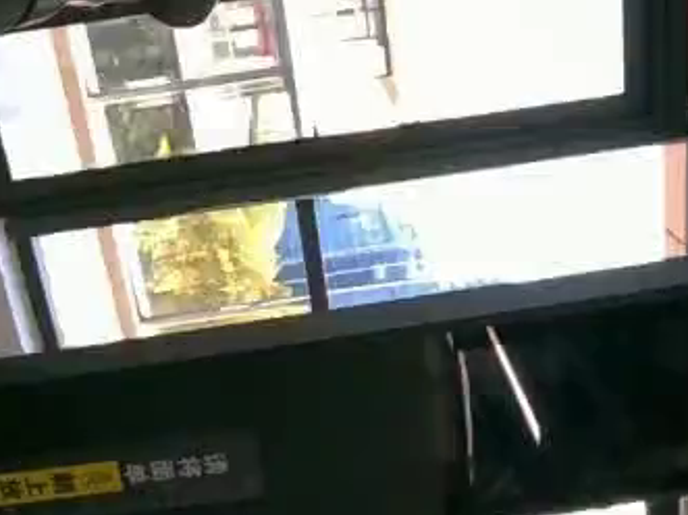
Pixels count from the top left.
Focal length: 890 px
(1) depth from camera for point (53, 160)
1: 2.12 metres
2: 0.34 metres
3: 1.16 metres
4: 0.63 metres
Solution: 1: 2.12 metres
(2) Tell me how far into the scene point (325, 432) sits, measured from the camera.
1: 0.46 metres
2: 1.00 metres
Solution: 1: 0.46 metres
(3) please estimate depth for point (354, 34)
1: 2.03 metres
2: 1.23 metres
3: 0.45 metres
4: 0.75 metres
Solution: 1: 2.03 metres
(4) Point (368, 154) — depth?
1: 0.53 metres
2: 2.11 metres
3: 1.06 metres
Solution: 2: 2.11 metres
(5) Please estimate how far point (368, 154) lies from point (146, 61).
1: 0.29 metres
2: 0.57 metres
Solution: 2: 0.57 metres
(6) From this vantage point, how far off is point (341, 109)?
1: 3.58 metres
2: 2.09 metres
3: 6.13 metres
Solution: 2: 2.09 metres
